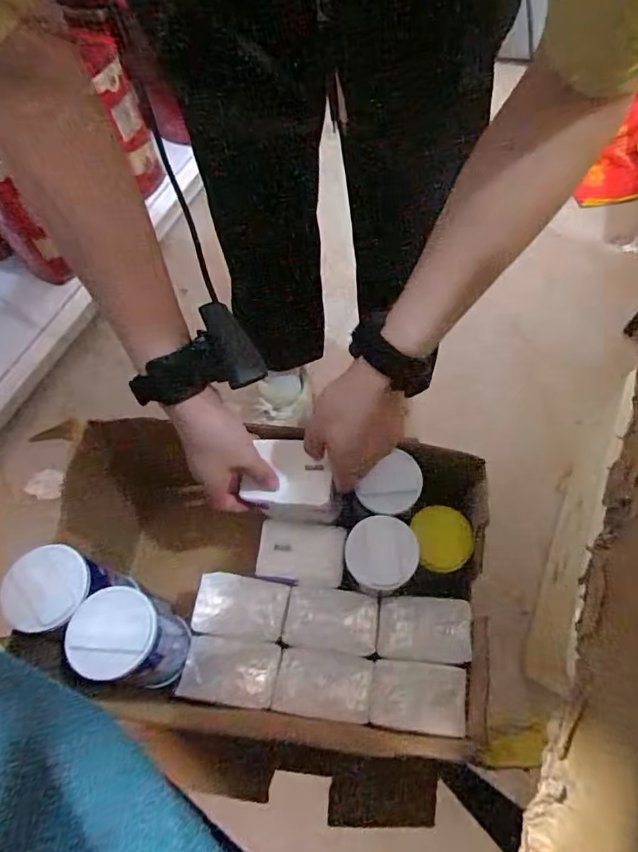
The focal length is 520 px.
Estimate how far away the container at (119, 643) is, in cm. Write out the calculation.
Edges: (63, 636), (191, 636)
Real size ≈ 10.9 cm
Apparent size = 191 − 63 = 128 px
Depth = focal length × real size / apparent size = 520 × 10.9 / 128 = 44.3 cm
